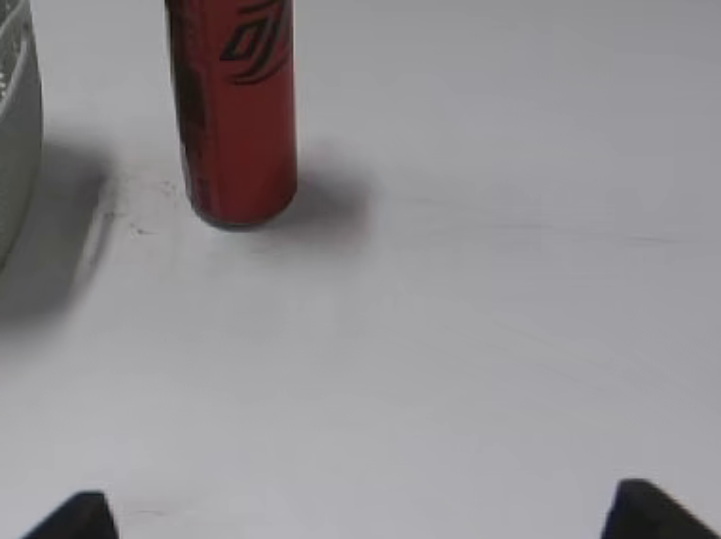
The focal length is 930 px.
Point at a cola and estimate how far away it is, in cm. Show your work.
Pixel: (226, 82)
Endpoints: (175, 90), (293, 88)
Span in the image = sqrt((293 - 175)^2 + (90 - 88)^2) = 118 px
True span: about 5.0 cm
Depth = focal length * true span / span in the image = 930 * 5.0 / 118 = 39.4 cm
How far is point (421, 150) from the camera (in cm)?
49.4
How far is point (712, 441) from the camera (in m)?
0.38
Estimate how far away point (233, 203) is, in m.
0.44
